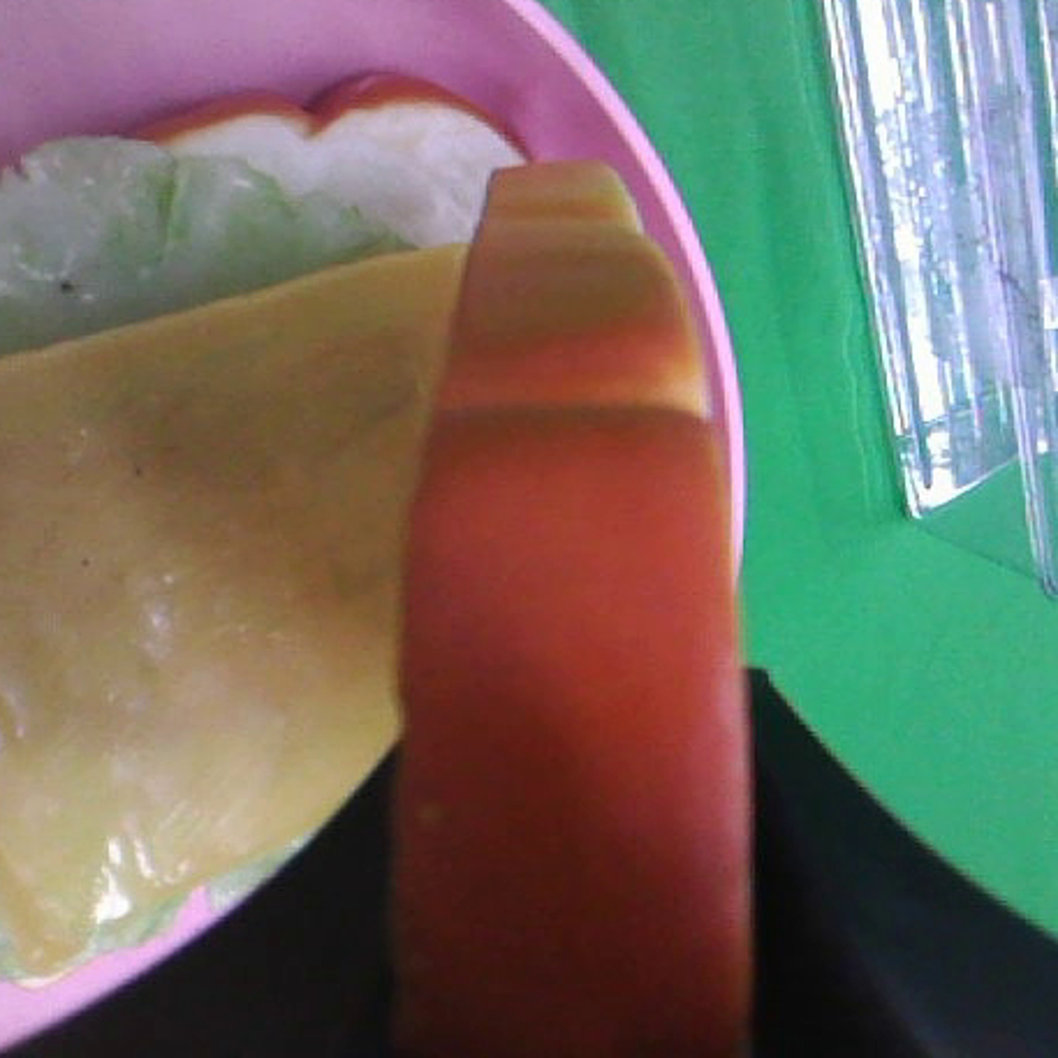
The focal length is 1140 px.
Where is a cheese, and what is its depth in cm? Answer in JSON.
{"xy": [133, 531], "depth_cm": 14.4}
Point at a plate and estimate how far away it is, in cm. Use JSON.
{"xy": [1, 49], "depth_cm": 15.6}
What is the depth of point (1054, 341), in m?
0.320
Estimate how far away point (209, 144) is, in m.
0.160
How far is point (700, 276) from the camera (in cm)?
20.1
